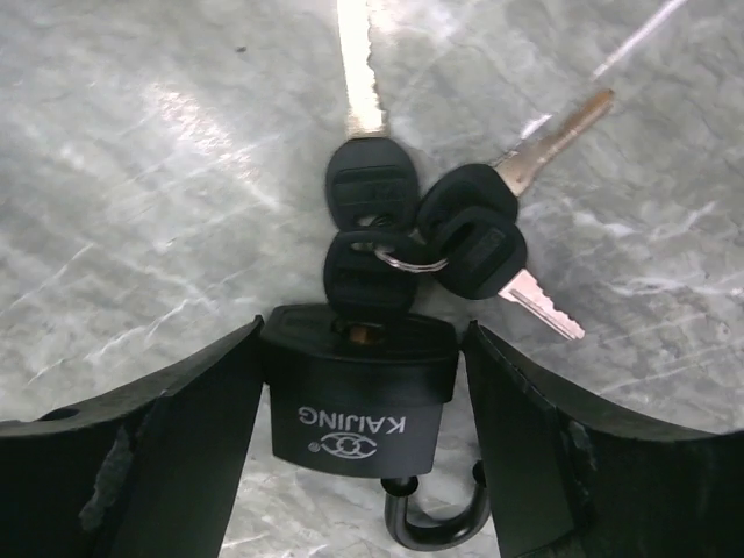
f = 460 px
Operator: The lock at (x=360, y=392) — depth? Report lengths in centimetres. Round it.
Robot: 13
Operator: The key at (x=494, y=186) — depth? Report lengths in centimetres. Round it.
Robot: 13
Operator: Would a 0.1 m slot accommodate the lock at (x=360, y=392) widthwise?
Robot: yes
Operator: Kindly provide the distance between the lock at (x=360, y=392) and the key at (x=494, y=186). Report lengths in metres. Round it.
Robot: 0.07
